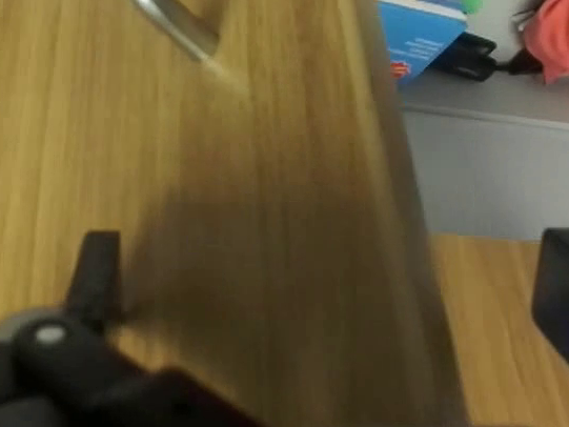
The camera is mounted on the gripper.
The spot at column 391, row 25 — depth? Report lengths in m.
0.839 meters
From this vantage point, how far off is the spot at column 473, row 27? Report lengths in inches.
43.5 inches
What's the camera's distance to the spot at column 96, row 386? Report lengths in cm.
10.1 centimeters
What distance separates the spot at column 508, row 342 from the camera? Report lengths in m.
0.555 meters
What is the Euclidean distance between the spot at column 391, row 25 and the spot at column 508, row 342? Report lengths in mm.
405 millimeters
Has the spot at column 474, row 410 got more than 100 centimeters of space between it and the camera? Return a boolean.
false
